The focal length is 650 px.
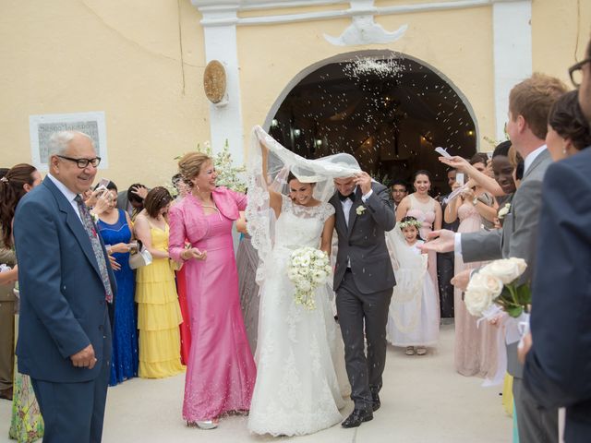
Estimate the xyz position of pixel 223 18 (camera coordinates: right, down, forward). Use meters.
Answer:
(-1.03, -2.91, 9.34)

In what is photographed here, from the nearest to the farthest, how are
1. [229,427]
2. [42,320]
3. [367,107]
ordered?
[42,320] < [229,427] < [367,107]

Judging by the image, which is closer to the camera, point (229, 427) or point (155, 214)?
point (229, 427)

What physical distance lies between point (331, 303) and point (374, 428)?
1115 millimetres

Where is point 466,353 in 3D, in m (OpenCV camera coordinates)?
(1.77, 1.36, 6.72)

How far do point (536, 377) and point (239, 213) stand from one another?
14.8ft

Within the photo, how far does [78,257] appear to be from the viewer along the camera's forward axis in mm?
3615

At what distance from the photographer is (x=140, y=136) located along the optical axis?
970 cm

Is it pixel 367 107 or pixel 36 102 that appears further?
pixel 367 107

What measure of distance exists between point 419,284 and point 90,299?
353 centimetres

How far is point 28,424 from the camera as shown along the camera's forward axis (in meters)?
5.21

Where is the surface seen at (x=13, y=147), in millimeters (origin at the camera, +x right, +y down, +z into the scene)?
(-4300, -1133, 9906)

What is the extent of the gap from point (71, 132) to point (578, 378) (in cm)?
318

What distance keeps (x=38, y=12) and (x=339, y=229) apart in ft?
22.5

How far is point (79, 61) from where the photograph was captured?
31.9 ft

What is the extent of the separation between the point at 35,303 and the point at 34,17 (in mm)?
7682

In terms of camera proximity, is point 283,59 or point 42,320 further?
point 283,59

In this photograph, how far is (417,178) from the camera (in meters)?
8.94

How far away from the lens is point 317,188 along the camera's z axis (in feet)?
18.4

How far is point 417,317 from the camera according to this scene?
7637mm

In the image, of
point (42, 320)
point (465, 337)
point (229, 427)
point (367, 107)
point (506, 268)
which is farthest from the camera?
point (367, 107)

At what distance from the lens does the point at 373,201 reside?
5.25m

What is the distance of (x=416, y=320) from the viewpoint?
763 centimetres
